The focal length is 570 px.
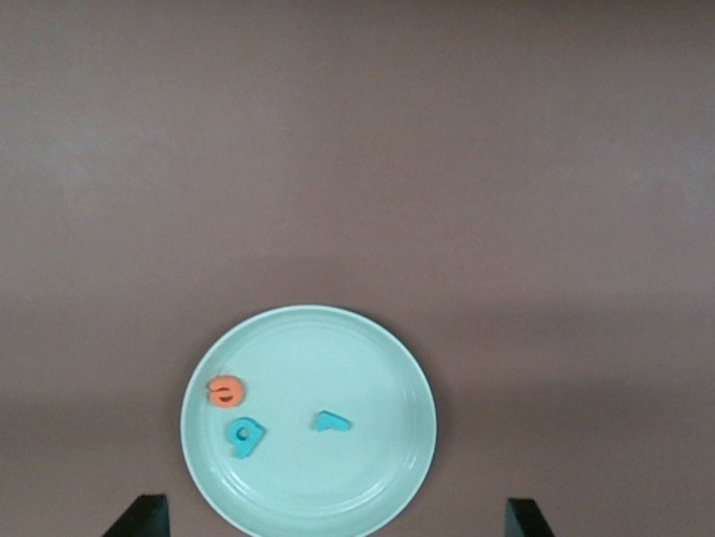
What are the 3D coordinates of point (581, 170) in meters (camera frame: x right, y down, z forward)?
(0.178, -0.077, 0.451)

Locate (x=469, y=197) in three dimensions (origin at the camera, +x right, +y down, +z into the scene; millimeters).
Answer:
(88, -56, 452)

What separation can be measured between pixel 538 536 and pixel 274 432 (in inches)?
14.40

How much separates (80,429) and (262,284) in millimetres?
192

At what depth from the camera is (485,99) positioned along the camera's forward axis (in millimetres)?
447

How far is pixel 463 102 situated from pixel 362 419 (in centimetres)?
26.3

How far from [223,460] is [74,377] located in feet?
0.450

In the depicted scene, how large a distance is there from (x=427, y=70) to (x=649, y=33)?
17.6 centimetres

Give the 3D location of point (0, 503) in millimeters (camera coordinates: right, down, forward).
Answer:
(-296, 195, 472)

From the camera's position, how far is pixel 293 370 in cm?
45.8

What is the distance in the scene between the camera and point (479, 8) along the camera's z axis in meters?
0.441

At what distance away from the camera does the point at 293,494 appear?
46.6 centimetres

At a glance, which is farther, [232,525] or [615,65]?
[232,525]

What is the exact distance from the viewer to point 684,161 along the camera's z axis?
0.451m

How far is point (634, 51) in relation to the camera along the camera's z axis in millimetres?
444

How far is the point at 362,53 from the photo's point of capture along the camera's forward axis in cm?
44.4

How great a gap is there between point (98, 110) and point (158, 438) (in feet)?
0.860

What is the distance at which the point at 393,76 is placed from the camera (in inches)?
17.51

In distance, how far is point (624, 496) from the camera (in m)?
0.472
